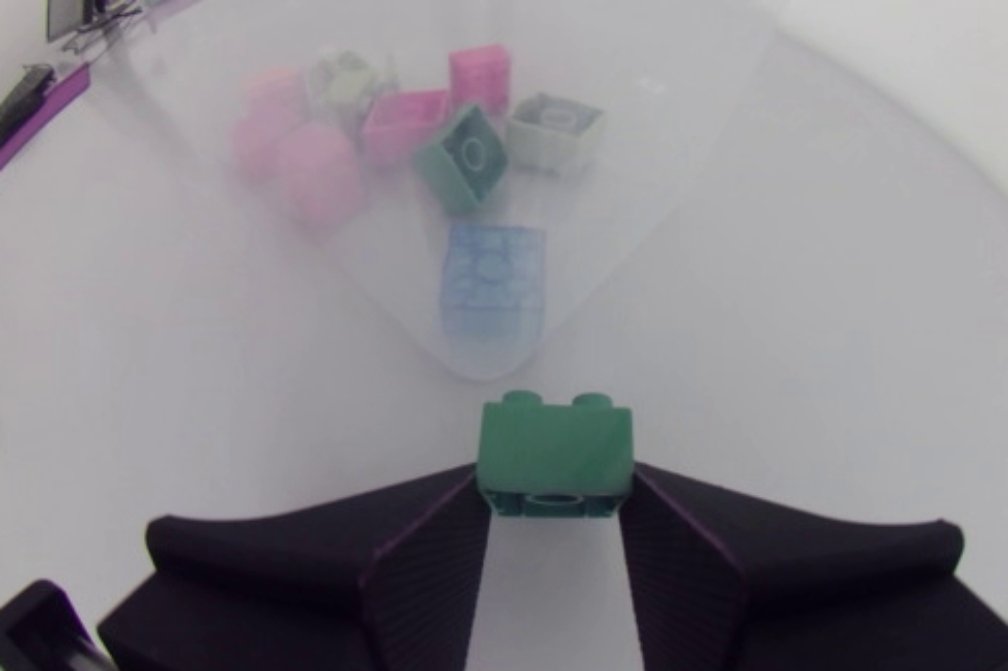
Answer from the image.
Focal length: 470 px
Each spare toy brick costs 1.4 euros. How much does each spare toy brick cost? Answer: 1.4 euros
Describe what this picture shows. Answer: A dark two-fingered gripper holds a toy brick above a pale surface, with more toy bricks in several colours lying behind a hazy, see-through sheet or bag.
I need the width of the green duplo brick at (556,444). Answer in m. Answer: 0.031 m
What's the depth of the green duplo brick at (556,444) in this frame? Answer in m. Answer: 0.094 m
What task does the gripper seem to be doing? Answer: Picking up and sorting toy bricks
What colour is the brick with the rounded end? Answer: The brick with the rounded end is blue.
